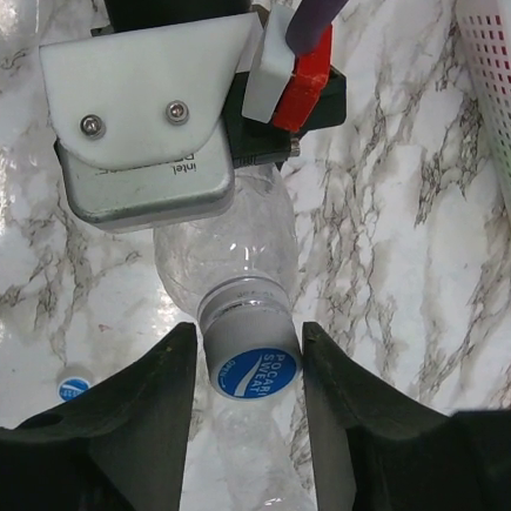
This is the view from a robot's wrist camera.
From the camera's view, does the marble add to the count of things on the gripper's right side?
yes
Should a stitched panorama frame go on the right or left edge to reveal more space on the marble's side of the gripper?
right
Would `dist(the bottle at column 226, row 267) < dist(the marble)` evaluate to true, with dist measured from the camera?
yes
